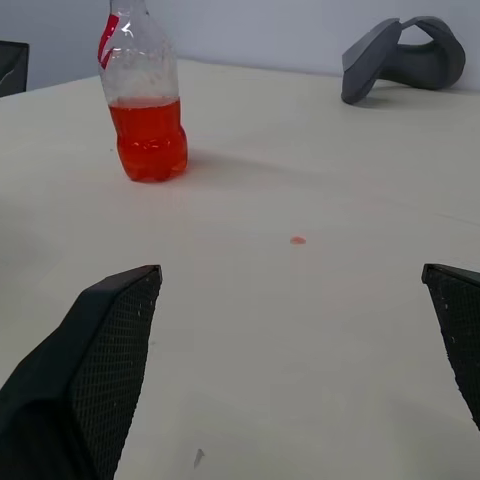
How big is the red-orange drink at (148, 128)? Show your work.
Physical span ~ 7.0 cm
Opposite edges: (143, 98), (157, 180)
Apparent span = sqrt((157 - 143)**2 + (180 - 98)**2) = 83 px
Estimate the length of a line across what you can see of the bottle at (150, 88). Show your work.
Physical span ~ 5.5 cm
Opposite edges: (105, 94), (177, 85)
Apparent span = sqrt((177 - 105)**2 + (94 - 85)**2) = 73 px
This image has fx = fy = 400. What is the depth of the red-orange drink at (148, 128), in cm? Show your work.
Distance from the camera = focal length * physical span / apparent span = 400 * 7.0 / 83 = 33.7 cm
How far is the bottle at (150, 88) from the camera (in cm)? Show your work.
Distance from the camera = focal length * physical span / apparent span = 400 * 5.5 / 73 = 30.1 cm
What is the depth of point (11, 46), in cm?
82.4
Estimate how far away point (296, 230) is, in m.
0.281
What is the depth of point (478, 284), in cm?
8.1
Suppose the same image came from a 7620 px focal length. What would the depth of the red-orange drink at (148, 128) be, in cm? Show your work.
Distance from the camera = focal length * physical span / apparent span = 7620 * 7.0 / 83 = 642.7 cm
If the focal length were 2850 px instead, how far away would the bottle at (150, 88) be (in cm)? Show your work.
Distance from the camera = focal length * physical span / apparent span = 2850 * 5.5 / 73 = 214.7 cm
